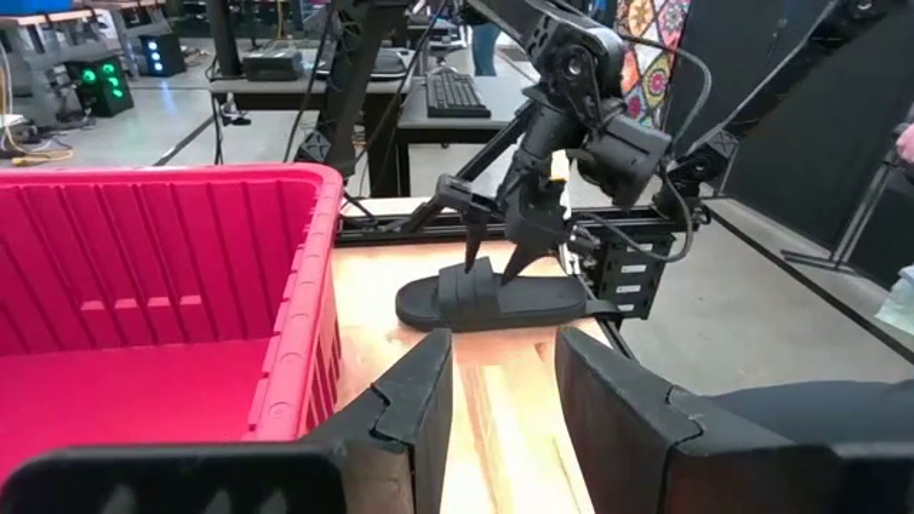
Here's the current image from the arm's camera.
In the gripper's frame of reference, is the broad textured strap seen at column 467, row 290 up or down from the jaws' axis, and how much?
6.2 inches down

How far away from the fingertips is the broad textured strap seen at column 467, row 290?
16.7 inches

